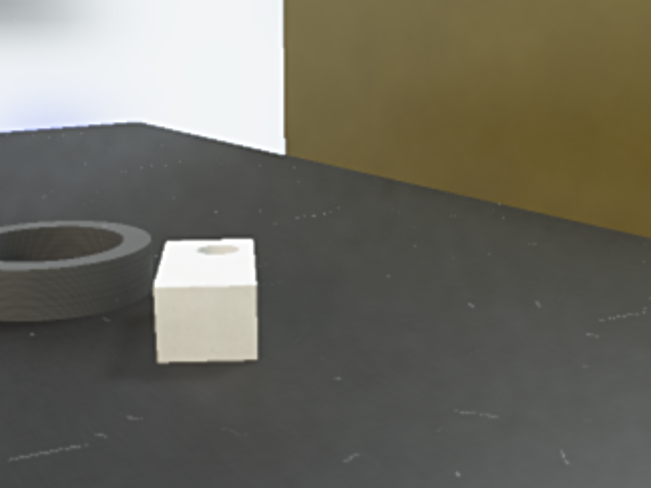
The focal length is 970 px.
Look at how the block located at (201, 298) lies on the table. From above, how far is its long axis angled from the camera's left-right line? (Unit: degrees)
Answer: About 85°.
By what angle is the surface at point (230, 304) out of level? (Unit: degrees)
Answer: About 90°.
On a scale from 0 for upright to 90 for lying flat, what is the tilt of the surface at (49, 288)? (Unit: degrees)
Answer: About 0°.
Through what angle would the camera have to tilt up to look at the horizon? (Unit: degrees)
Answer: About 13°.
